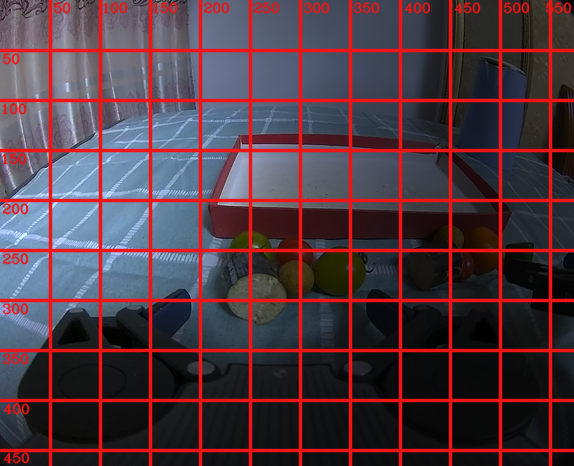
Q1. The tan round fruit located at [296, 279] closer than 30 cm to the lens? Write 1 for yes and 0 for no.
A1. 1

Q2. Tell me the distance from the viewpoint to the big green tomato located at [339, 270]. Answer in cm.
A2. 16.9 cm.

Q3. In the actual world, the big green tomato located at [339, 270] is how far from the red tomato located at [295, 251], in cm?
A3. 3.6 cm.

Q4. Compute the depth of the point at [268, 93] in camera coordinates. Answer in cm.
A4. 115.8 cm.

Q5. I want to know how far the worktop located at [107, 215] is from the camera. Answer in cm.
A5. 26.0 cm.

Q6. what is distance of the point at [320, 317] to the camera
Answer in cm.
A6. 16.0 cm.

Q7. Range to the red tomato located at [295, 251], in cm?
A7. 18.8 cm.

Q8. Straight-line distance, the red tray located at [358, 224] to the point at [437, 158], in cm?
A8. 26.2 cm.

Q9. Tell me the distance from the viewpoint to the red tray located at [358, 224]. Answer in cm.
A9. 21.8 cm.

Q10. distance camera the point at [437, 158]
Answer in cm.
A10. 36.6 cm.

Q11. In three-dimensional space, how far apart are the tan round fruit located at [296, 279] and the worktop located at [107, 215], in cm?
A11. 23.1 cm.

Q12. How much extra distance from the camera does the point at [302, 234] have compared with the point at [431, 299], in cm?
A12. 6.0 cm.

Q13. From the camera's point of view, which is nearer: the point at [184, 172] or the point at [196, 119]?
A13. The point at [184, 172].

